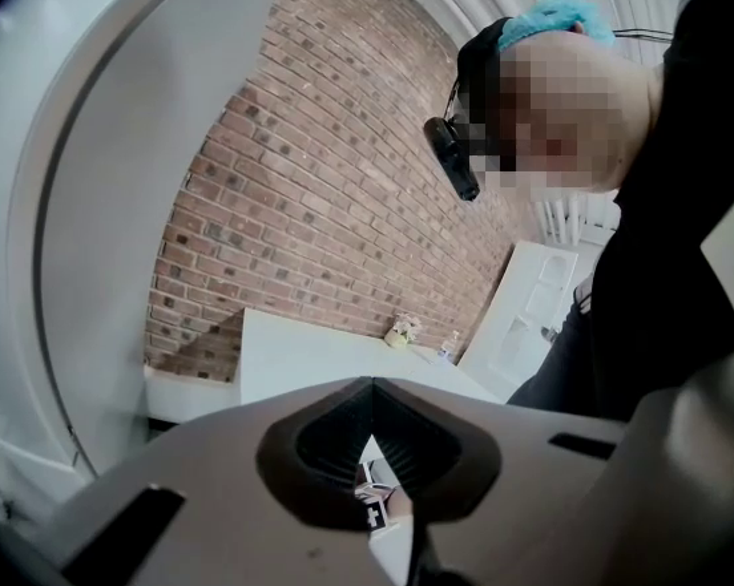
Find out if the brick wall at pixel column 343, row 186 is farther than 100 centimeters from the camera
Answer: no
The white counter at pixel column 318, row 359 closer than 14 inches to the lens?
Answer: no
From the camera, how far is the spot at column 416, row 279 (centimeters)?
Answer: about 112 centimeters
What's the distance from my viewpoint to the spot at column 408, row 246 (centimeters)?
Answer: about 100 centimeters
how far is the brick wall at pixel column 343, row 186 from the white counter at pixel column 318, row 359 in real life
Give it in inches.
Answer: about 25 inches
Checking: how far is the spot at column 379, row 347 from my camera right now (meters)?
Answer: about 1.00 meters
